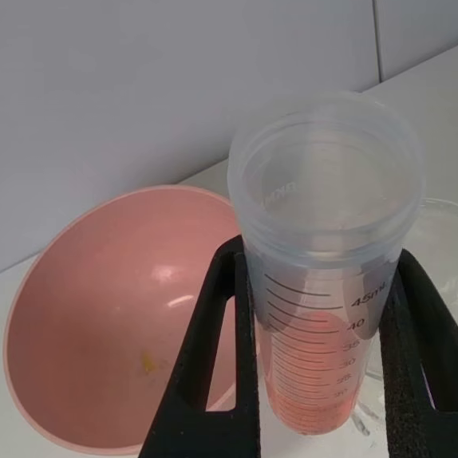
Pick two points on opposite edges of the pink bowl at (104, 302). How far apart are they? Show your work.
True span ~ 14.6 cm
Edge pixels: (48, 438), (162, 186)
Span in the image = sqrt((162 - 48)**2 + (438 - 186)**2) = 277 px
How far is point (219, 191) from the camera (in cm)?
38.3
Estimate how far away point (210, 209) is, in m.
0.29
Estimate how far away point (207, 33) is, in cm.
31.4
